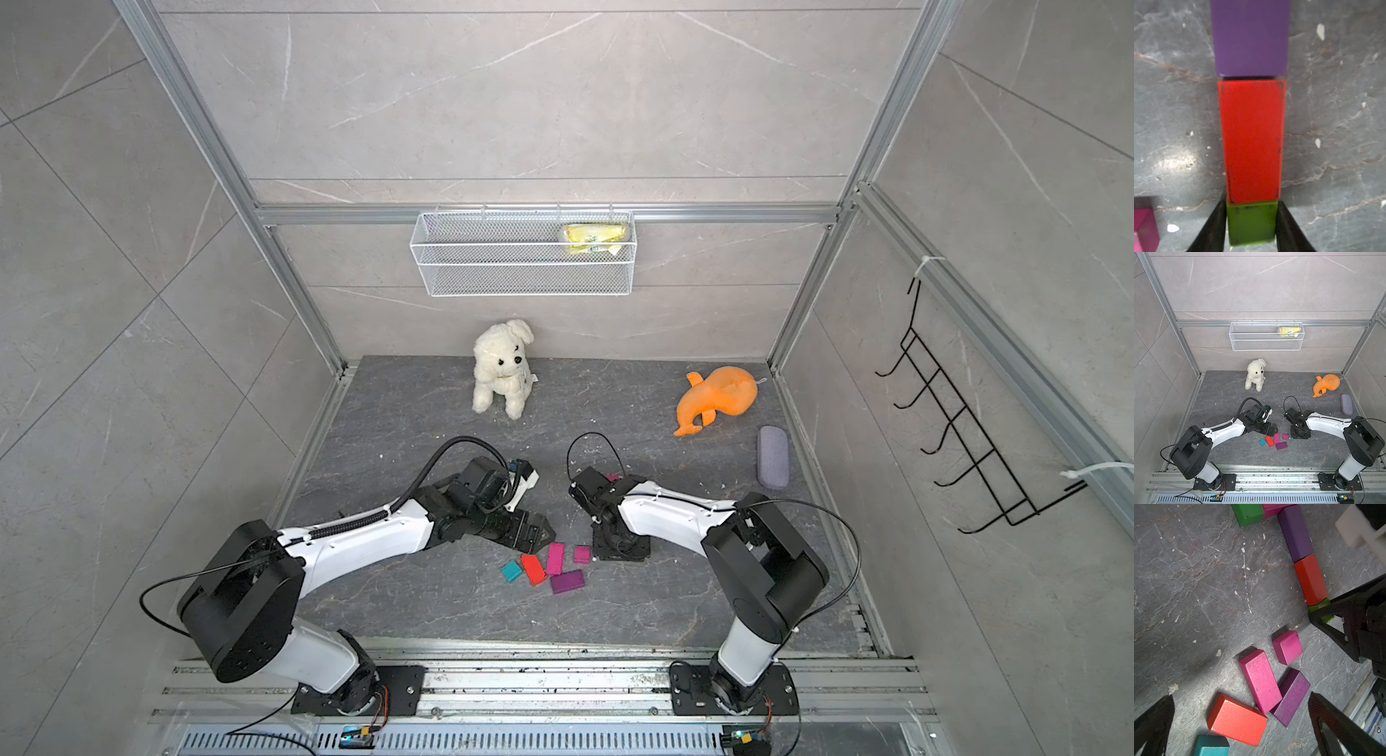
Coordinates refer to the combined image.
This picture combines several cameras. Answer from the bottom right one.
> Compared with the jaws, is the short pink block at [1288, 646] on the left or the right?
right
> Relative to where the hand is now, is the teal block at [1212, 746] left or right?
left
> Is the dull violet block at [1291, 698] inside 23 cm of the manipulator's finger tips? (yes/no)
Yes
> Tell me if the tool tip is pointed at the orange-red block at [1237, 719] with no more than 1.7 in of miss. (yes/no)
No
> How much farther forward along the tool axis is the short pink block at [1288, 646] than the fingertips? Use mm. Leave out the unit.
80
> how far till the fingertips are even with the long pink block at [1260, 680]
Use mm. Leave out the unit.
50
